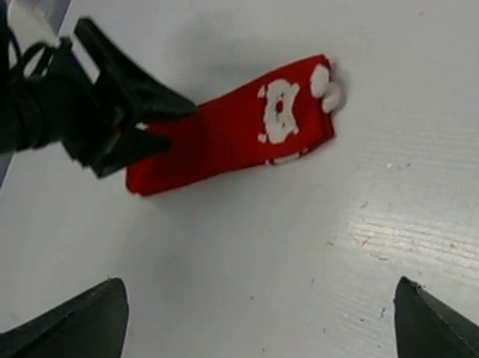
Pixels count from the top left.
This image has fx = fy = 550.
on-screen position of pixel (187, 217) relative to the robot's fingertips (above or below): above
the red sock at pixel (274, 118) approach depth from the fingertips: 28.2 centimeters
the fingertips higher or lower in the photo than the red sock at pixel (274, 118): lower
